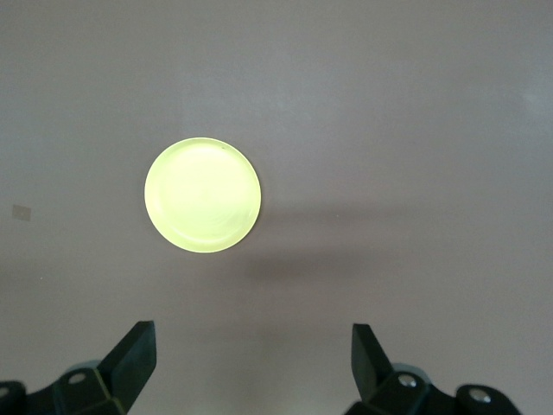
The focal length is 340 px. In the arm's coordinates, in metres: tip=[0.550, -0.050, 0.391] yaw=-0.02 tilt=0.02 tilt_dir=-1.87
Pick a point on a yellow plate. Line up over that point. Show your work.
Yellow plate: pixel (202, 189)
Where the gripper would land: (271, 212)
Error right in the image ≈ -0.111 m
Error up in the image ≈ 0.039 m
Image right, in the arm's axes = (cos(yaw), sin(yaw)) = (cos(-0.02), sin(-0.02)) = (1.000, -0.020)
Image up, in the arm's axes = (-sin(yaw), cos(yaw)) = (0.020, 1.000)
Move = error right × image right + error up × image up = -0.111 × (1.000, -0.020) + 0.039 × (0.020, 1.000) = (-0.110, 0.041) m
Target = tip + move = (0.550, -0.050) + (-0.110, 0.041) = (0.440, -0.009) m
Distance to move = √((-0.110)² + 0.041²) = 0.117 m
Already lined up (within 0.02 m)? 0.117 ≥ 0.02, so no
